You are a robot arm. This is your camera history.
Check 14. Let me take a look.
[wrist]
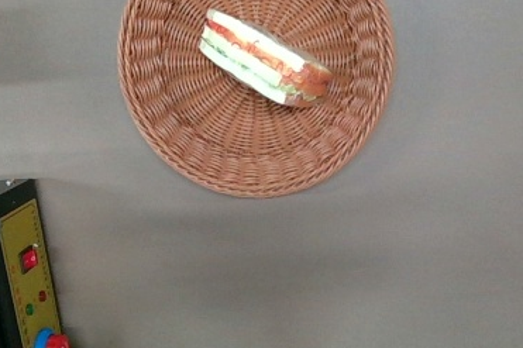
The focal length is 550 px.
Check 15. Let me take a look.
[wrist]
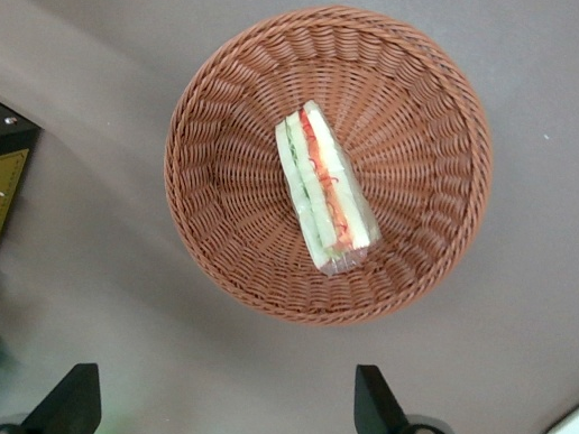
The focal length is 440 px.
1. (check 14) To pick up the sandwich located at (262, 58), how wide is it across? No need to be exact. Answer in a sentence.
Measured across, the sandwich located at (262, 58) comes to 2 inches.
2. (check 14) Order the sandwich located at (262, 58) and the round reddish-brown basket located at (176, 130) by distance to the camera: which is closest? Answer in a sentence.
Between the sandwich located at (262, 58) and the round reddish-brown basket located at (176, 130), the lens is nearest to the sandwich.
